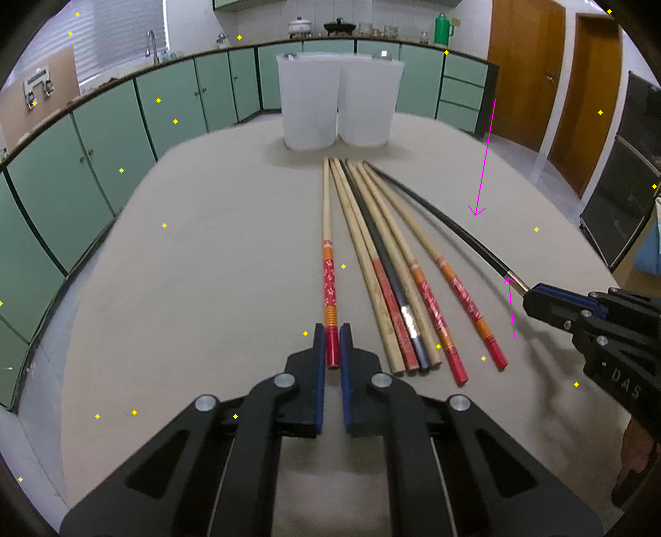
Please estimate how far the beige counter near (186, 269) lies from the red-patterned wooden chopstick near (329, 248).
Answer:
Roughly 10.8 cm in a straight line.
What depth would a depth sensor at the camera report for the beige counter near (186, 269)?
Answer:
I'd say 16.9 cm.
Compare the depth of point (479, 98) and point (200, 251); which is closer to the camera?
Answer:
Should be point (200, 251).
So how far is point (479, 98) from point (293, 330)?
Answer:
My estimate is 233.3 cm.
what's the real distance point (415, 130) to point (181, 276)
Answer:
Looks like 39.4 cm.
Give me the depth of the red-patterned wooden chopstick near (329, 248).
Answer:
Looks like 17.2 cm.
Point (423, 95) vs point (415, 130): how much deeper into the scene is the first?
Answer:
128.6 cm more distance.
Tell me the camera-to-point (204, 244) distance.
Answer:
18.5 cm, roughly.
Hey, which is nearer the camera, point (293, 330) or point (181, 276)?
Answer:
point (293, 330)
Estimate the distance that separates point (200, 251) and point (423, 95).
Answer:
Looks like 222.9 cm.
